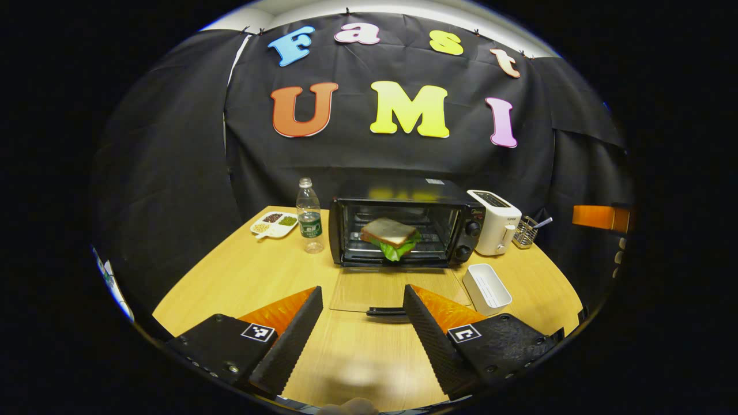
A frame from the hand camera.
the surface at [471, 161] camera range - 726 mm
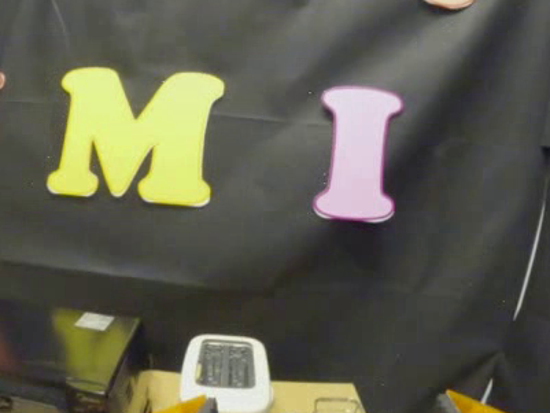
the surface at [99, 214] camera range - 853 mm
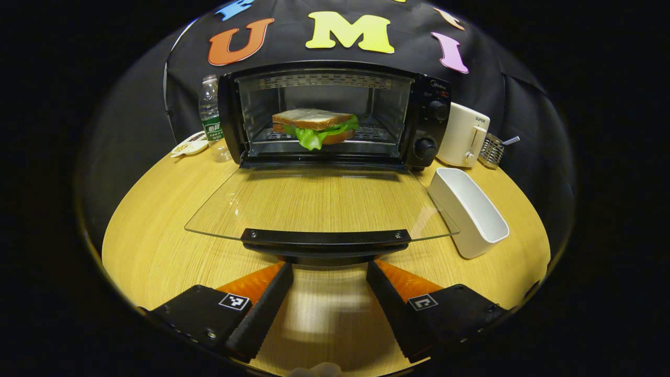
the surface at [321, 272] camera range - 148 mm
